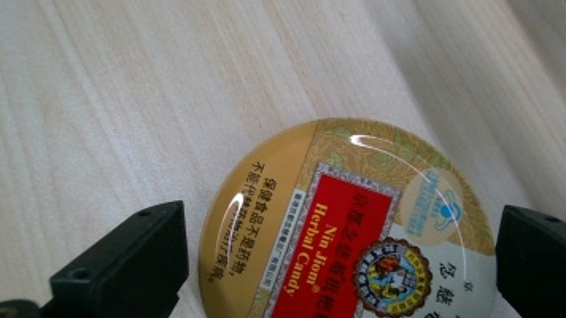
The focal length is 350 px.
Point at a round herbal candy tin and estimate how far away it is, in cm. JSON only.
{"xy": [348, 245], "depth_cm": 8.2}
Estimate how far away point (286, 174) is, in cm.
8.4
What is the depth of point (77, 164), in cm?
11.0
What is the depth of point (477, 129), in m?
0.108
